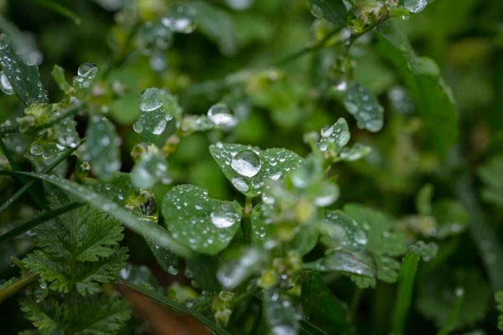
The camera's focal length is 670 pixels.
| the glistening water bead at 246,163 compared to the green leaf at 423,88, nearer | glistening water bead |
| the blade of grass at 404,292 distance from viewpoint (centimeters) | 9.5 |
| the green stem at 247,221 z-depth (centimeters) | 8.3 |
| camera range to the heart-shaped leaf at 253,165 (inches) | 3.3 |
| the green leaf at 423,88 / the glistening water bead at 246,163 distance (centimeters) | 4.2 |
